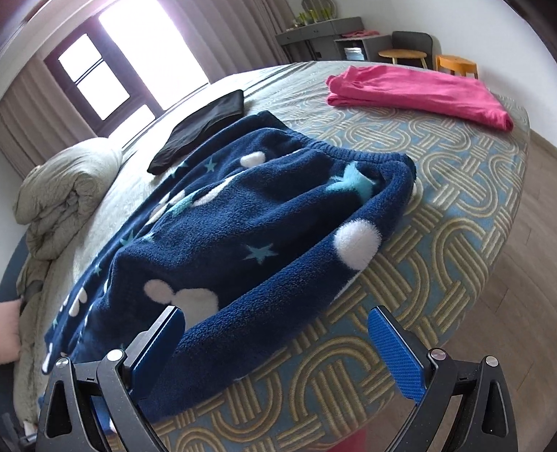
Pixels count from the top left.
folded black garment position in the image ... [203, 124]
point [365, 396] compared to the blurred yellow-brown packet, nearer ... not in this picture
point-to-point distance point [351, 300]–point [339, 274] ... 3.0 cm
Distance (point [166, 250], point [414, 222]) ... 20.9 cm
